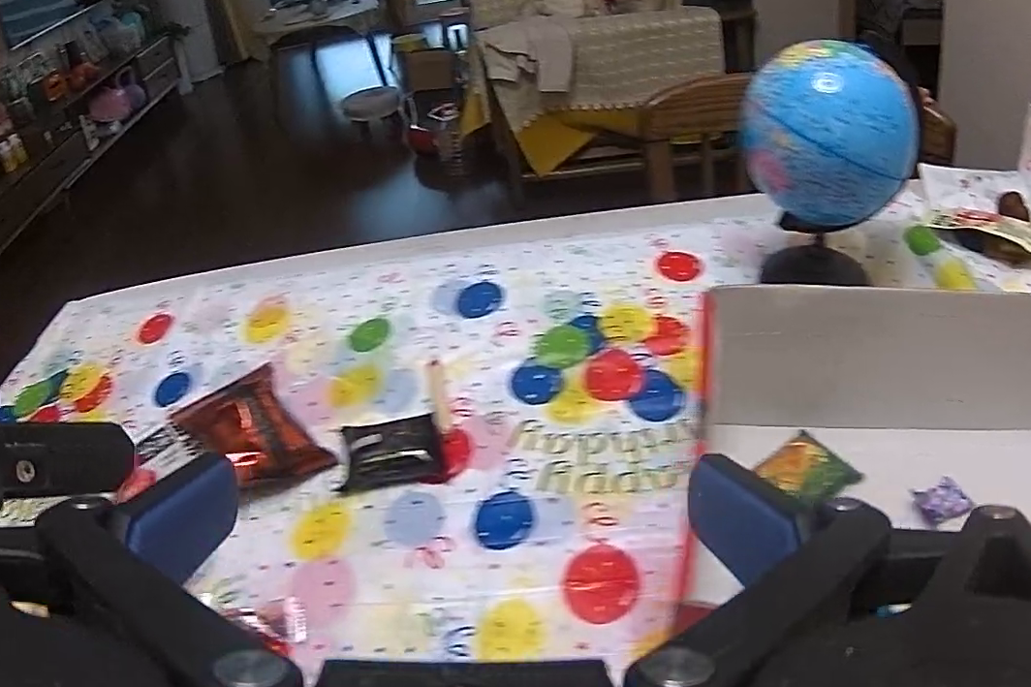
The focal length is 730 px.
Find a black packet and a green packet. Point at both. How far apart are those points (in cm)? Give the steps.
Black packet: pixel (390, 452), depth ≈ 46.0 cm
Green packet: pixel (806, 468), depth ≈ 39.5 cm
Difference in the image plane ≈ 25.6 cm
Depth difference = 46.0 - 39.5 = 6.5 cm
Distance = sqrt(difference in the image plane^2 + depth difference^2) = sqrt(25.6^2 + 6.5^2) = 26.4 cm
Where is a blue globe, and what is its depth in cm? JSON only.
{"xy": [827, 142], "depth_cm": 43.5}
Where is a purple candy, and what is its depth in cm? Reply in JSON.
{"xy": [940, 497], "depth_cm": 35.8}
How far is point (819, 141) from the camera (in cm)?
43.9
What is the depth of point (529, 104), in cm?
206.3
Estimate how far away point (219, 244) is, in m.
2.467
